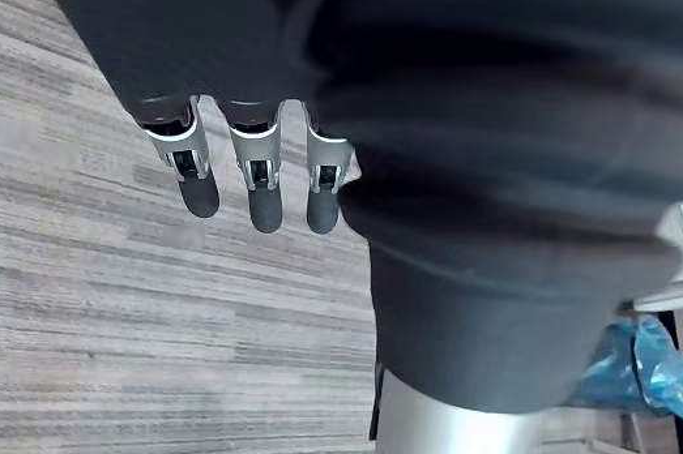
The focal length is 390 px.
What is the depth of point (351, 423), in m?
0.672
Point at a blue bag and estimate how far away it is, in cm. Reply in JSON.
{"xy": [664, 372], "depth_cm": 87.8}
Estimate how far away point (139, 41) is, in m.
0.078
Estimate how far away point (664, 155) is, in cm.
5.3
